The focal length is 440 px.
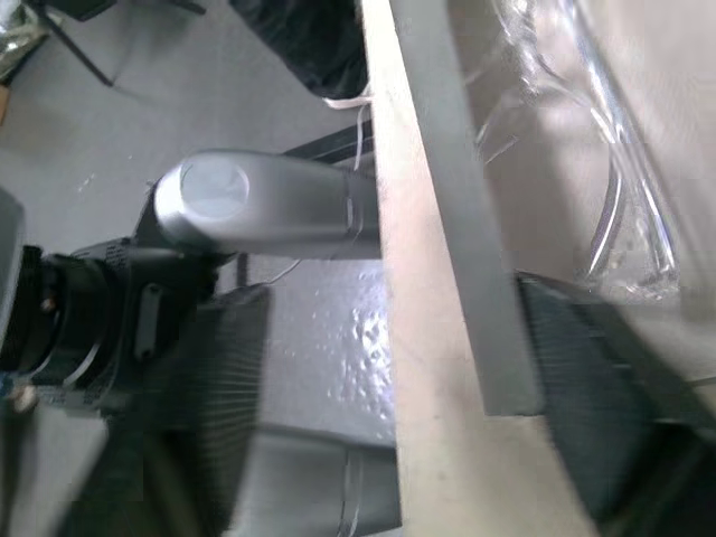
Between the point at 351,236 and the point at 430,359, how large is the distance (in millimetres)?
317

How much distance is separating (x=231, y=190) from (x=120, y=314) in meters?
0.127

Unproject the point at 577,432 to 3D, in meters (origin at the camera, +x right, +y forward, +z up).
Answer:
(0.038, 0.074, -0.028)

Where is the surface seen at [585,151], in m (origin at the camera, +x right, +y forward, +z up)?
(0.059, 0.112, 0.030)

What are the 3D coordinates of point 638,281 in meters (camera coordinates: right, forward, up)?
(0.068, 0.104, -0.003)

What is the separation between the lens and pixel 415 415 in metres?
0.119

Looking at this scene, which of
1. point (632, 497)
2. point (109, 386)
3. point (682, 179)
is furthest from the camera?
point (109, 386)

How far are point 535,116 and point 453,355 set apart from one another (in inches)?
2.74

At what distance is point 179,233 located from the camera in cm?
33.9

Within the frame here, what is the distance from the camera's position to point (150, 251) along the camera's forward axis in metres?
0.316

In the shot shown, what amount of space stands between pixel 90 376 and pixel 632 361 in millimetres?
277

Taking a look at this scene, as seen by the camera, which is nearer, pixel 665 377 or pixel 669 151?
pixel 665 377

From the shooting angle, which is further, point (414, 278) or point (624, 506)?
point (414, 278)

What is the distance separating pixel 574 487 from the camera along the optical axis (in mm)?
74

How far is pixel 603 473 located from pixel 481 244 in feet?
0.171

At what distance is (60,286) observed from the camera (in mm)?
244

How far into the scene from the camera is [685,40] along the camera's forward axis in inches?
4.34

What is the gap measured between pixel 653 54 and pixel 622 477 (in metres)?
0.106

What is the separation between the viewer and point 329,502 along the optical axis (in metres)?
0.377

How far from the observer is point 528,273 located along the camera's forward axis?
98mm

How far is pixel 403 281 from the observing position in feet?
0.431

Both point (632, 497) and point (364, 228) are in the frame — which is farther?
point (364, 228)

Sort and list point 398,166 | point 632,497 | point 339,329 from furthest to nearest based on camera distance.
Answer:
1. point 339,329
2. point 398,166
3. point 632,497
